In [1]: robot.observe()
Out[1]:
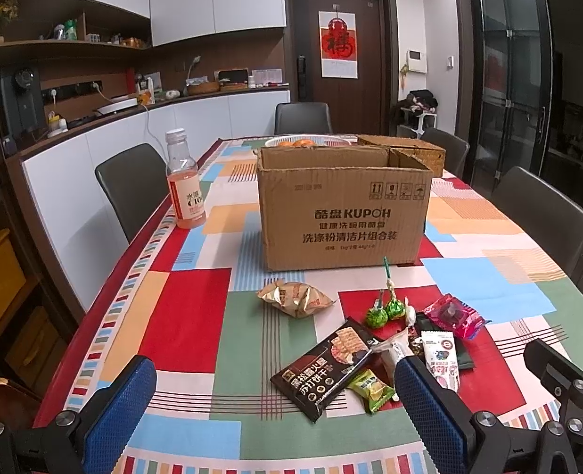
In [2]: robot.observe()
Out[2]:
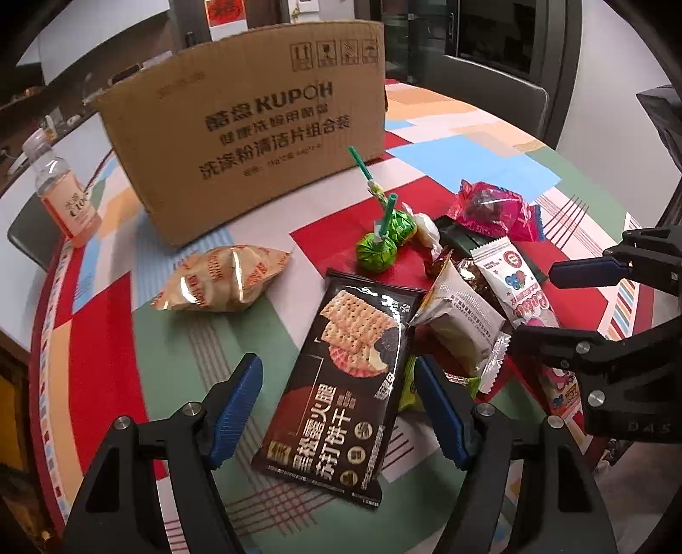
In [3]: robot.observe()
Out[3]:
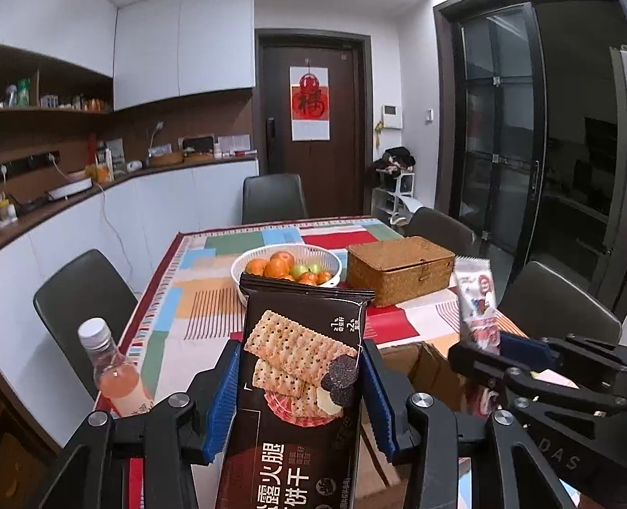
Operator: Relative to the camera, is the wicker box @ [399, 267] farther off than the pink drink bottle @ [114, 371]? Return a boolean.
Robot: True
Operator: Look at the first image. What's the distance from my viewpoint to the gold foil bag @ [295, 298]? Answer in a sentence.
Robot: The gold foil bag @ [295, 298] lies at roughly 0.323 m from the camera.
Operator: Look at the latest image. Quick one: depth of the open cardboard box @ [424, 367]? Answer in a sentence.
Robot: As far as I can tell, the open cardboard box @ [424, 367] is 0.298 m from the camera.
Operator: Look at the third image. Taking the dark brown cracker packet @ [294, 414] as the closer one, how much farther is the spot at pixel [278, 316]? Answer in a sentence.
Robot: Relative to the camera, the spot at pixel [278, 316] is deeper than the dark brown cracker packet @ [294, 414] by 0.024 m.
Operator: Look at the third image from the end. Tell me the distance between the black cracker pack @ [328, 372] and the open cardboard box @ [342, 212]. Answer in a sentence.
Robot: The distance separating the black cracker pack @ [328, 372] and the open cardboard box @ [342, 212] is roughly 0.200 m.
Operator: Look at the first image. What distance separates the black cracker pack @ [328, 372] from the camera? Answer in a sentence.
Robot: The black cracker pack @ [328, 372] appears at a camera distance of 0.251 m.
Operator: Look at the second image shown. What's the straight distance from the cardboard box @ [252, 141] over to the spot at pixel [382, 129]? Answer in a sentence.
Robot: Taking depth into account, the cardboard box @ [252, 141] and the spot at pixel [382, 129] are 0.133 m apart.
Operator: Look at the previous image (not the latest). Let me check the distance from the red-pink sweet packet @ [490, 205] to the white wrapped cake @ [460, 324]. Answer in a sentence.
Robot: The red-pink sweet packet @ [490, 205] and the white wrapped cake @ [460, 324] sit about 0.101 m from each other.
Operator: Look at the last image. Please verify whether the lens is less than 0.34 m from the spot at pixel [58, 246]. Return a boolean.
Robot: False
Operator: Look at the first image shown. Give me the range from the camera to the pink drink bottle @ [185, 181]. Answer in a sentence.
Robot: The range from the camera to the pink drink bottle @ [185, 181] is 0.504 m.
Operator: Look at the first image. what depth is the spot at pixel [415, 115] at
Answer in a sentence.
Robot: The camera sees the spot at pixel [415, 115] at a depth of 2.113 m.
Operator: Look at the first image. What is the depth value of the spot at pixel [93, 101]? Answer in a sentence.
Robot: The range from the camera to the spot at pixel [93, 101] is 1.458 m.
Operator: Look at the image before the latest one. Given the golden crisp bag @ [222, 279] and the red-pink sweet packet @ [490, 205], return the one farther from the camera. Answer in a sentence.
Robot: Given the golden crisp bag @ [222, 279] and the red-pink sweet packet @ [490, 205], the farther one from the lens is the red-pink sweet packet.
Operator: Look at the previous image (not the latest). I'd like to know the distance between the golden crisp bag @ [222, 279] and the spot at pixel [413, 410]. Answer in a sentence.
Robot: The distance separating the golden crisp bag @ [222, 279] and the spot at pixel [413, 410] is roughly 0.123 m.
